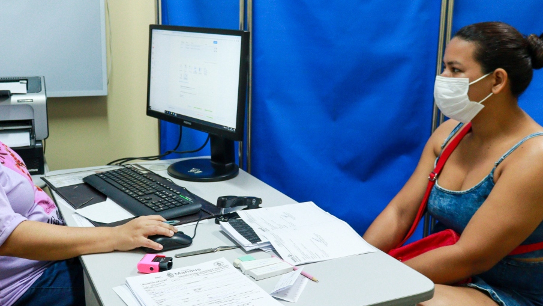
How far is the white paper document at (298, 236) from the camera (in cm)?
139.5
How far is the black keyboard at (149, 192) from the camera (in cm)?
169.3
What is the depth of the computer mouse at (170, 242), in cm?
134.7
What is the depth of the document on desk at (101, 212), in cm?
157.6
